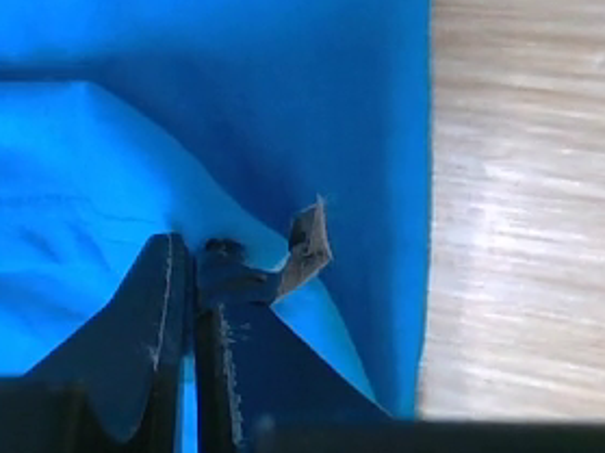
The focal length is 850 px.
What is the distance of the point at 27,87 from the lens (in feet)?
0.673

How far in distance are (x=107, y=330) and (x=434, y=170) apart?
0.400ft

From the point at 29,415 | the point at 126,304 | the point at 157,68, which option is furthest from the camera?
the point at 157,68

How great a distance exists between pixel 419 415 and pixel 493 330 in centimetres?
18.8

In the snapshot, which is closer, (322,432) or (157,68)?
(322,432)

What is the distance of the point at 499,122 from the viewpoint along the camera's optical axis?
7.61 inches

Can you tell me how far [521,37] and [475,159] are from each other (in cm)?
3.0

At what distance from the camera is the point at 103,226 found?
0.201m

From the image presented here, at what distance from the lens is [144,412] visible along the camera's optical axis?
0.072m

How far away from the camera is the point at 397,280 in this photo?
212 mm

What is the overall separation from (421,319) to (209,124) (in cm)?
7.1

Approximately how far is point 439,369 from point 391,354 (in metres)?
0.015

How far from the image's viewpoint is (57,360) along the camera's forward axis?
3.46 inches

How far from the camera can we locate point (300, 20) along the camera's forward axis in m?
0.189

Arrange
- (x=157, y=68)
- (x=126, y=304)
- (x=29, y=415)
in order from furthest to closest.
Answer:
(x=157, y=68) → (x=126, y=304) → (x=29, y=415)

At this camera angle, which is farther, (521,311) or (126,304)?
(521,311)

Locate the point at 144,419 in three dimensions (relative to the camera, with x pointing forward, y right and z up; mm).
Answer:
(69, -13, -15)

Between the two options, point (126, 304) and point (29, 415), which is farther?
point (126, 304)

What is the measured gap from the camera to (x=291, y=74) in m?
0.195

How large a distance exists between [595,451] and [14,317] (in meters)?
0.217

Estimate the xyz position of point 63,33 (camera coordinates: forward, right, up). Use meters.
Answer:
(0.203, -0.059, 0.048)

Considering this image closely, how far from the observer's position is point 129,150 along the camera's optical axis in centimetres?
18.3

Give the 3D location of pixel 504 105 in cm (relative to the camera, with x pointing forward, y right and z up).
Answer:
(19.1, 4.4, 2.7)
